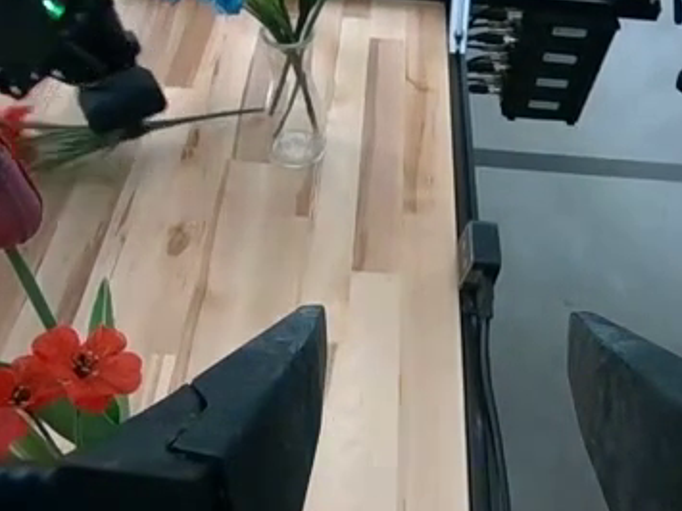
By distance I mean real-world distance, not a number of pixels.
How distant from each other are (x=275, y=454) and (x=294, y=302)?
1.495ft

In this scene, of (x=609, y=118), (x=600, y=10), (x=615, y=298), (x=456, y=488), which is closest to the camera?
(x=456, y=488)

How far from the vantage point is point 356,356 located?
50.5 cm

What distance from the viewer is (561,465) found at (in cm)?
128.4

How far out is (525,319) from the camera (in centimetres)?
148.2

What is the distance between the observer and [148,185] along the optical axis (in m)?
0.604

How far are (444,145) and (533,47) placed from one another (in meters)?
0.293

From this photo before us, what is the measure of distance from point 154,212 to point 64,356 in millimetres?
373

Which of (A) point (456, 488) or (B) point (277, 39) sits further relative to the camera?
(B) point (277, 39)

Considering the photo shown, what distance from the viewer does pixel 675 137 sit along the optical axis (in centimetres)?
186.1

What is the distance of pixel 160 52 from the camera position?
0.717 metres

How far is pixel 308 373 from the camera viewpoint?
9.2 cm

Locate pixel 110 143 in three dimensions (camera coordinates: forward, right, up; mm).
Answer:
(630, -225, 111)

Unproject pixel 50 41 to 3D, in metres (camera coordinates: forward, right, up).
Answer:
(0.474, -0.213, 0.159)

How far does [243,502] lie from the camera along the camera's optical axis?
0.224 feet

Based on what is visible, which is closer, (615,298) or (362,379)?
(362,379)

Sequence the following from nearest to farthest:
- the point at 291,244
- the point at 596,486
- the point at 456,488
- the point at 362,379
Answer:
the point at 456,488, the point at 362,379, the point at 291,244, the point at 596,486

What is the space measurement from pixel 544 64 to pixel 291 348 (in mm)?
856

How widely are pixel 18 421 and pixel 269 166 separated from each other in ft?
1.429

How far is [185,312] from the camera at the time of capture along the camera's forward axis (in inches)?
20.74

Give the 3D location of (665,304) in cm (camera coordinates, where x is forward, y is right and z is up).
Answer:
(150.9, 82.5, -12.5)

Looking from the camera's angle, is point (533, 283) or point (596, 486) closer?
point (596, 486)
